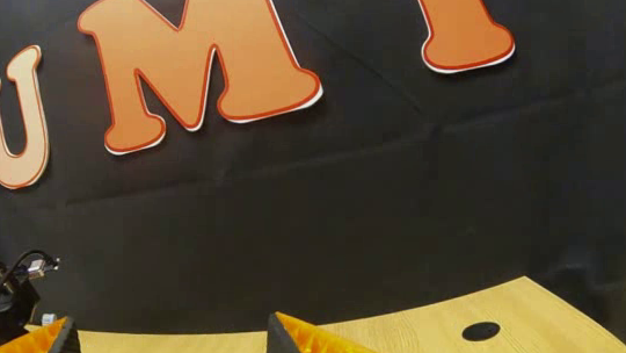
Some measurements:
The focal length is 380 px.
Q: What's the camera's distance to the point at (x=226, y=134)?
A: The depth is 53.2 cm.
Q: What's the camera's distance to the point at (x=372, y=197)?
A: The depth is 52.2 cm.
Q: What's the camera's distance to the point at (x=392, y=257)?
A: The depth is 53.5 cm.
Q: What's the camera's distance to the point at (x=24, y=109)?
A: The depth is 58.4 cm.
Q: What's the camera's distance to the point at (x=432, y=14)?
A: The depth is 45.9 cm.
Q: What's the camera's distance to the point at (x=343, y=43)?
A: The depth is 48.5 cm.
